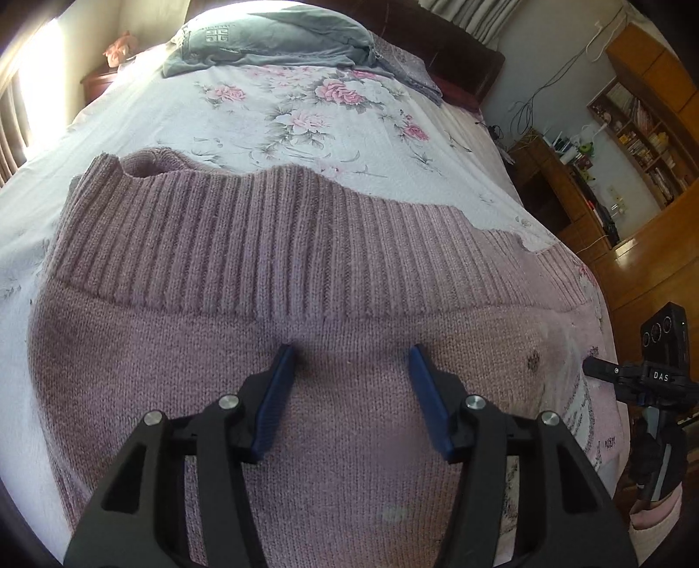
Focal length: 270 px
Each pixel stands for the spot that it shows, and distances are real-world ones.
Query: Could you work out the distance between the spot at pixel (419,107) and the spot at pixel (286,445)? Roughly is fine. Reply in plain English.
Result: 96 centimetres
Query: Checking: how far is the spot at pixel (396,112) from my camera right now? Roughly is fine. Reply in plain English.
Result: Maybe 67 centimetres.
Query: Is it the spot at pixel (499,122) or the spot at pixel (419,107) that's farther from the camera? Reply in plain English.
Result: The spot at pixel (499,122) is further away.
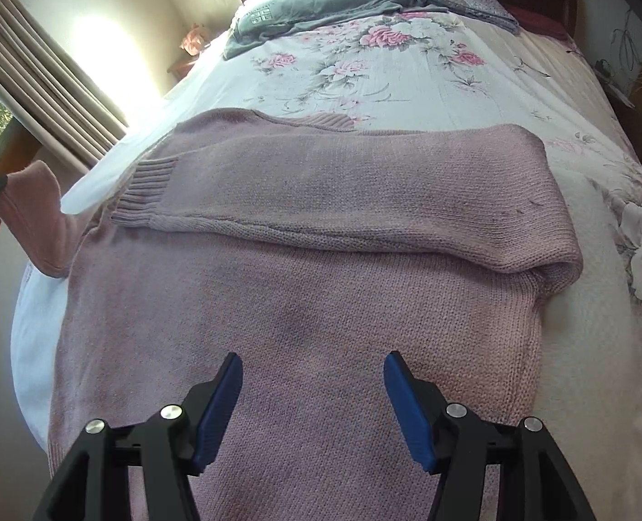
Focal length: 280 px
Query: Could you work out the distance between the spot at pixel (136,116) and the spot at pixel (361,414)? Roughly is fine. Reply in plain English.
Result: 157 centimetres
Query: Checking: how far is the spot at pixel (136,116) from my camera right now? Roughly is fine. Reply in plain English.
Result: Maybe 106 centimetres.
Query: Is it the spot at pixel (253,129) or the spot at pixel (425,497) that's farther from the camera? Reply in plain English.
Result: The spot at pixel (253,129) is further away.
